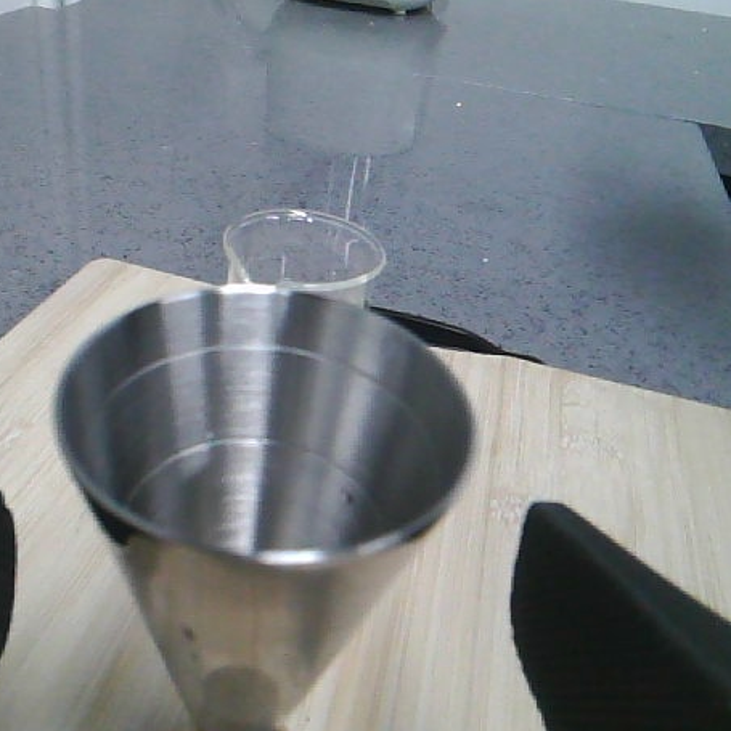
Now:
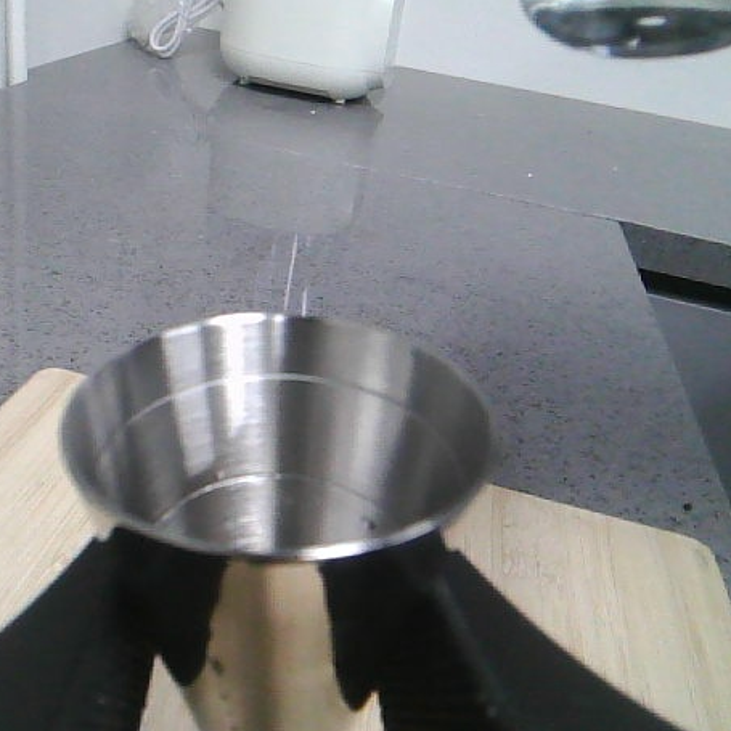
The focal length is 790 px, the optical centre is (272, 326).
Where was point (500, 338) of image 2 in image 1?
[566, 236]
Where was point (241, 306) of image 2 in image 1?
[294, 207]
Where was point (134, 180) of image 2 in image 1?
[187, 92]
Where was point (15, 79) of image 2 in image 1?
[69, 0]
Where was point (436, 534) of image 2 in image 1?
on the gripper
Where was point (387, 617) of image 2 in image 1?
on the gripper
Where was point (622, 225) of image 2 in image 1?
[702, 127]
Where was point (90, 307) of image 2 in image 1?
[143, 209]
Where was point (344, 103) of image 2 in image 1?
[405, 14]
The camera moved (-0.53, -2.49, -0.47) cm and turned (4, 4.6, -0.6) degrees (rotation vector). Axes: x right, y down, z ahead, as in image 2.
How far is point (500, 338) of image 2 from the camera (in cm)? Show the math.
In image 1: (566, 236)
Lens distortion: small
Without the rotation = (566, 236) rotated by (-4, -4.6, 0.6) degrees = (495, 296)
Parallax in y = 296 − 338 = -42 px
Pixels from centre = 296 − 326 = -30 px
Depth = (focal length × move down − pixels from centre × move ahead) ÷ parallax = (790 × (-2.49) − (-30) × (-0.47)) ÷ (-42) = (-1967.1 − 14.1) ÷ (-42) = -1981.2 ÷ (-42) = 47.2 cm
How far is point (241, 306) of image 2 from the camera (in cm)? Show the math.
In image 1: (294, 207)
Lens distortion: small
Without the rotation = (294, 207) rotated by (-4, -4.6, 0.6) degrees = (232, 263)
Parallax in y = 263 − 306 = -43 px
Pixels from centre = 263 − 326 = -63 px
Depth = (focal length × move down − pixels from centre × move ahead) ÷ parallax = (790 × (-2.49) − (-63) × (-0.47)) ÷ (-43) = (-1967.1 − 29.61) ÷ (-43) = -1996.71 ÷ (-43) = 46.4 cm
